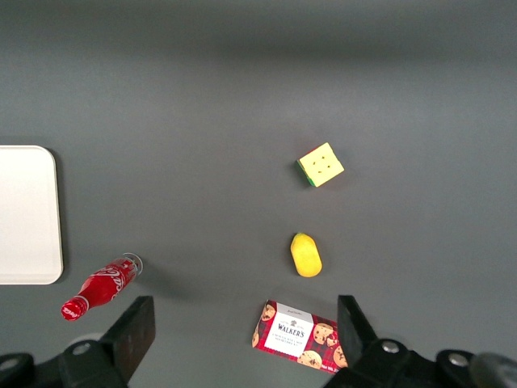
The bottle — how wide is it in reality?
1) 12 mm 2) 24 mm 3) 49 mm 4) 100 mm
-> 3) 49 mm
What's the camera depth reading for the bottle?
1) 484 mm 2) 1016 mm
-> 1) 484 mm
